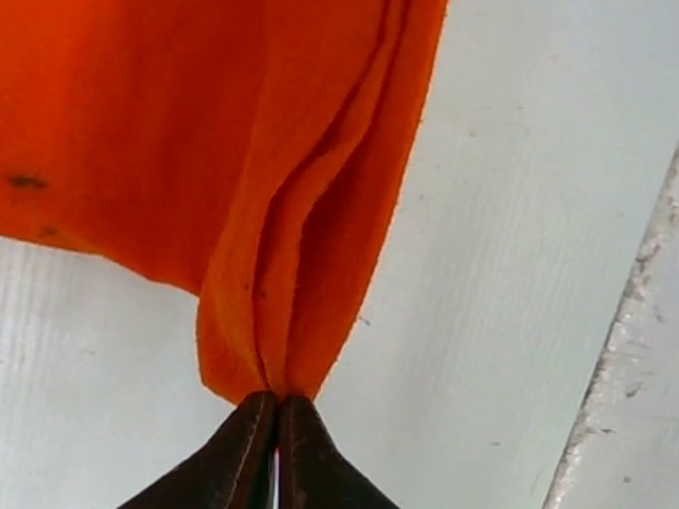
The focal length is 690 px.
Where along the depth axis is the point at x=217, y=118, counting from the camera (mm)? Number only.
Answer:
258
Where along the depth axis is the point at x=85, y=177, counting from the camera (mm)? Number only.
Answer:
253
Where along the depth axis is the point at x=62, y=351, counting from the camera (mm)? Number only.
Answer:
269
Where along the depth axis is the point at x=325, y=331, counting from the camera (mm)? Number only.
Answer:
156
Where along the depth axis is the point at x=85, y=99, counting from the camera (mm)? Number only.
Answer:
250
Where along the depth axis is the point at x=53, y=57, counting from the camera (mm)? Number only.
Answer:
244
